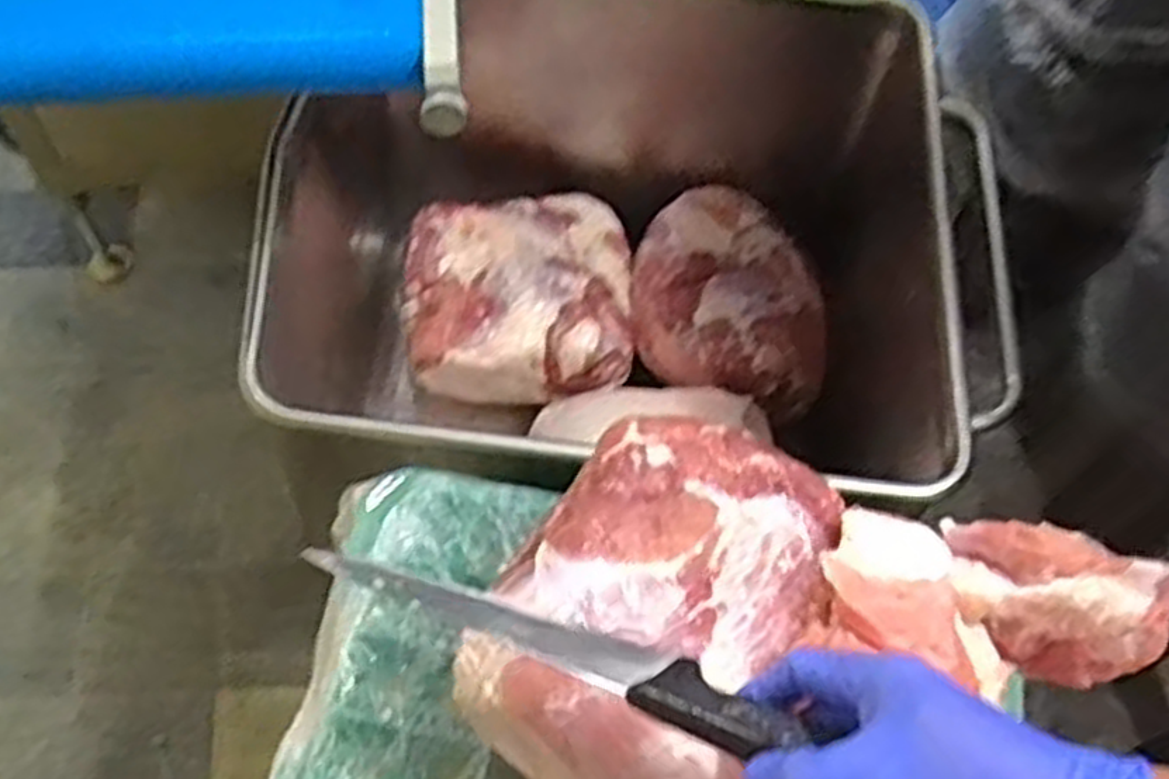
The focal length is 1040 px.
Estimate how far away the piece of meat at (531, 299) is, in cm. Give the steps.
Endpoints: (400, 301), (630, 301)
Actual size ≈ 31.7 cm
Size in the image = 630 − 400 = 230 px
Distance = focal length × actual size / size in the image = 1040 × 31.7 / 230 = 143.3 cm
